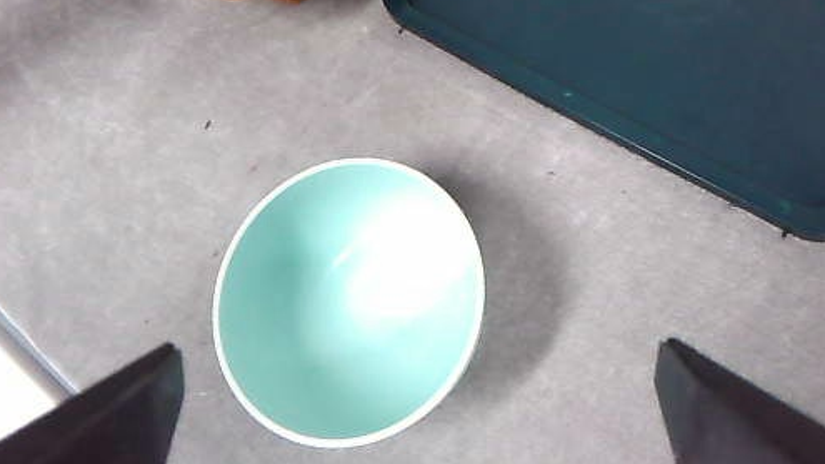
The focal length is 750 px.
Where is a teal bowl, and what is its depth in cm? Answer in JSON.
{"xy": [349, 294], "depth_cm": 37.2}
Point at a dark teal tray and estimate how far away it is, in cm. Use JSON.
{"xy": [719, 4], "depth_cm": 36.2}
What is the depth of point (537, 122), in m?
0.373
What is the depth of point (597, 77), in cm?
36.7
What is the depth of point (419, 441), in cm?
34.0
